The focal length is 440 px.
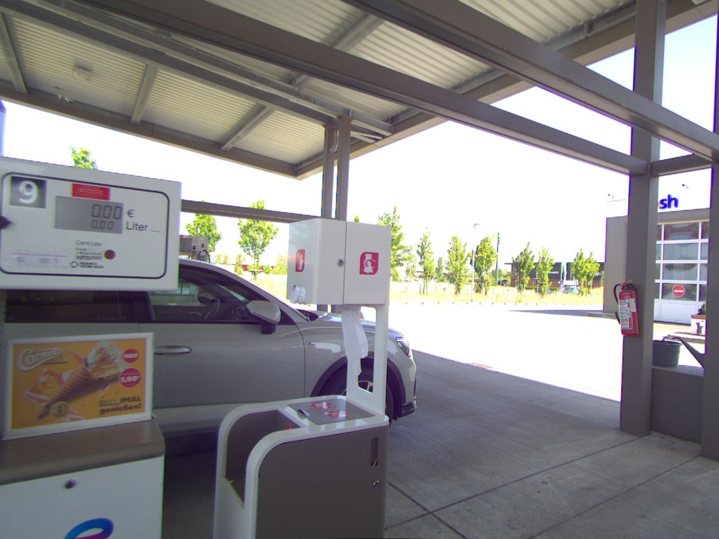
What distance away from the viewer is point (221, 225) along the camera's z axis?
94.3 ft

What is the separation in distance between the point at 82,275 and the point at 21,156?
0.35 metres

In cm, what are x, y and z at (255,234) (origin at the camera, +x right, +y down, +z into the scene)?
(-547, -179, 2362)

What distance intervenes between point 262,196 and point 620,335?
72.0ft

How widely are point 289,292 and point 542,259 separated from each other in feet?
144

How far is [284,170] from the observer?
14865mm

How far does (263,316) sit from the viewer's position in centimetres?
291

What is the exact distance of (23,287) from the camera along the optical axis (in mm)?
1318

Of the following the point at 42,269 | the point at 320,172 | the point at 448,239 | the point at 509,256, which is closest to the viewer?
the point at 42,269

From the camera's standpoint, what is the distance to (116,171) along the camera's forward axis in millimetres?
1303

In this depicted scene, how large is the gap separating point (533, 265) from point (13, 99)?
44.3 meters

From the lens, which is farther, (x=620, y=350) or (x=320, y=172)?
(x=320, y=172)

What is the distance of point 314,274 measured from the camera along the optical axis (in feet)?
6.01

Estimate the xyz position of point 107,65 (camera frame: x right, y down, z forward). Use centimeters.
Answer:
(-78, -61, 142)

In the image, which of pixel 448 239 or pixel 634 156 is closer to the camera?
pixel 634 156

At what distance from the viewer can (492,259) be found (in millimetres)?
38822

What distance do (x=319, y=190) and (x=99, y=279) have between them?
350 inches

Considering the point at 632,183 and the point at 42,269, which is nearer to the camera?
the point at 42,269

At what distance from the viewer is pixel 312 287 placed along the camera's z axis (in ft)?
5.89

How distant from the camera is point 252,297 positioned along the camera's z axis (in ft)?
10.2

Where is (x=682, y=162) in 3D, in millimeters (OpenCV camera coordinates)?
(2922, -933, 3872)

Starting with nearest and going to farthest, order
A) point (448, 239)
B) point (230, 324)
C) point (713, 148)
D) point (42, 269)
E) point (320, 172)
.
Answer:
point (42, 269)
point (230, 324)
point (713, 148)
point (320, 172)
point (448, 239)

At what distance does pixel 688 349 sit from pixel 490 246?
34922mm
